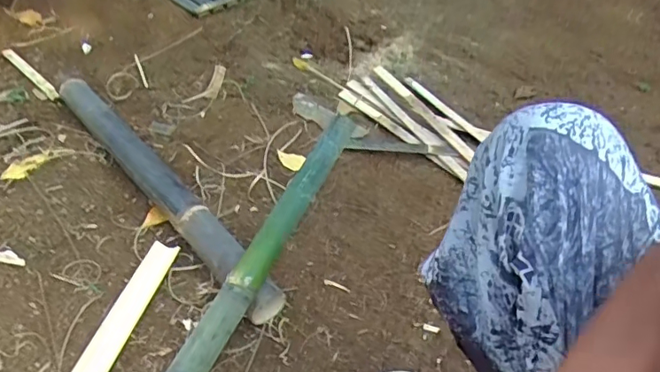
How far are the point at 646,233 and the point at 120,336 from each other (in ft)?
2.28

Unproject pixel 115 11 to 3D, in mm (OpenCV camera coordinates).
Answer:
(-620, -506, 1560)

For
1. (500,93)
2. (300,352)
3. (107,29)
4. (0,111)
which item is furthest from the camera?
(107,29)

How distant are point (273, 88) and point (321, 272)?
0.55m

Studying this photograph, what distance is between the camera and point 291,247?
937mm

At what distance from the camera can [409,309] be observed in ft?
2.82

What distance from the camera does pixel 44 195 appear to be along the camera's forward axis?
0.99 m

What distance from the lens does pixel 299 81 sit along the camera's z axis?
51.70 inches

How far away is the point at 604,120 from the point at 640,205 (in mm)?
78

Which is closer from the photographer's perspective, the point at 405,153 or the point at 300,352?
the point at 300,352

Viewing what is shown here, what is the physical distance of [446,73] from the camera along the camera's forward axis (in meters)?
1.36

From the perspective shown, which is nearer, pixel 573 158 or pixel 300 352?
pixel 573 158

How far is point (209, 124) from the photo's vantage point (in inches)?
46.08

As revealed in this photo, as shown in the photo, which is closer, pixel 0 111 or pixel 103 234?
pixel 103 234

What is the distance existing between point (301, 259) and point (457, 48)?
836 mm

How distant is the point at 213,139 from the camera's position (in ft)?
3.71

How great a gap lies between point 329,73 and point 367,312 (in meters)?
0.70

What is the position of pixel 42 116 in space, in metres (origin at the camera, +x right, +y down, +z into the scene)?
(-0.623, -0.151, 1.168)

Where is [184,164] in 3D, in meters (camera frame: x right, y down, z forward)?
(-0.280, -0.042, 1.038)

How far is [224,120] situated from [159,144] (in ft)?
0.49

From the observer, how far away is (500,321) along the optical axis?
1.663 ft

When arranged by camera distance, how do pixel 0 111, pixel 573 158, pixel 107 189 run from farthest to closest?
pixel 0 111
pixel 107 189
pixel 573 158

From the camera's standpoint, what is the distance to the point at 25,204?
962mm
